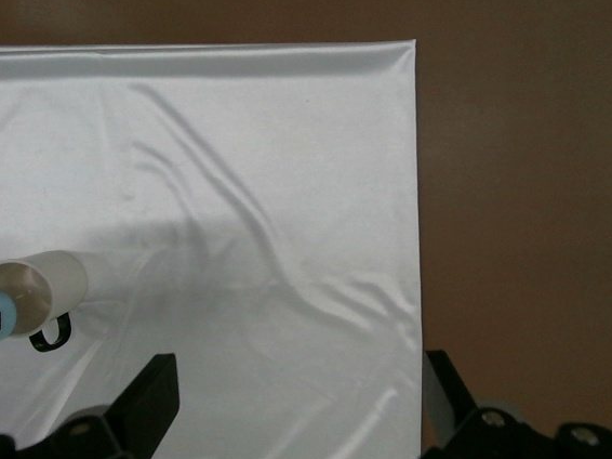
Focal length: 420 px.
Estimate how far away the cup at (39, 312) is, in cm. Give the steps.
Actual size ≈ 12.1 cm
Endpoints: (28, 255), (47, 349)
Size in the image = √((47 − 28)² + (349 − 255)²) = 96 px
Depth = focal length × actual size / size in the image = 420 × 12.1 / 96 = 52.9 cm
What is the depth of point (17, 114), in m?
0.56
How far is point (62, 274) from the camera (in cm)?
52.0
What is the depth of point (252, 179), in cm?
57.6
